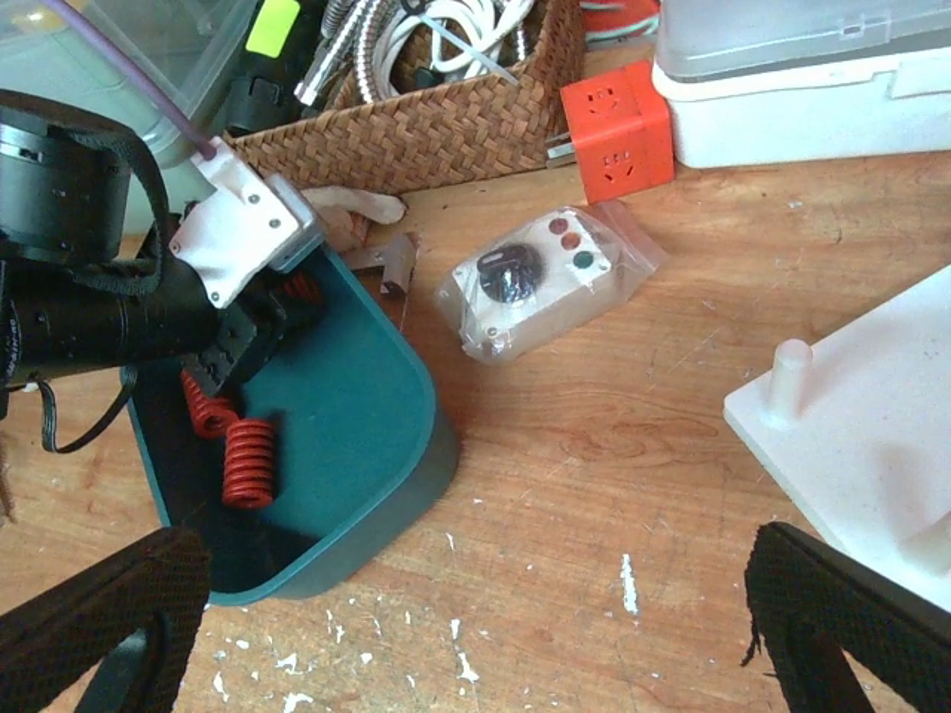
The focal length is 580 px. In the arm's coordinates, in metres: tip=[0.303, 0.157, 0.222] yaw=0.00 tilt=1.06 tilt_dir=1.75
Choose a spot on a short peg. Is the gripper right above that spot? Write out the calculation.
Short peg: at (789, 382)
Spot straight below the gripper: (626, 658)
Error right in the image ≈ 0.087 m
Error up in the image ≈ 0.097 m
Image right, in the arm's axes = (cos(yaw), sin(yaw)) = (cos(0.00), sin(0.00)) = (1.000, 0.000)
Image up, in the arm's axes = (-sin(yaw), cos(yaw)) = (0.000, 1.000)
Move = error right · image right + error up · image up = 0.087 · (1.000, 0.000) + 0.097 · (0.000, 1.000) = (0.087, 0.097) m
Target = tip + move = (0.303, 0.157) + (0.087, 0.097) = (0.390, 0.254) m
Length of the move = √(0.087² + 0.097²) = 0.130 m
Lined up (within 0.02 m)? 0.130 ≥ 0.02, so no
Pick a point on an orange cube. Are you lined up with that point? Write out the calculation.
Orange cube: at (618, 113)
Spot straight below the gripper: (626, 658)
Error right in the image ≈ 0.042 m
Error up in the image ≈ 0.289 m
Image right, in the arm's axes = (cos(yaw), sin(yaw)) = (cos(0.00), sin(0.00)) = (1.000, 0.000)
Image up, in the arm's axes = (-sin(yaw), cos(yaw)) = (0.000, 1.000)
Move = error right · image right + error up · image up = 0.042 · (1.000, 0.000) + 0.289 · (0.000, 1.000) = (0.042, 0.289) m
Target = tip + move = (0.303, 0.157) + (0.042, 0.289) = (0.345, 0.446) m
Length of the move = √(0.042² + 0.289²) = 0.292 m
Lined up (within 0.02 m)? 0.292 ≥ 0.02, so no
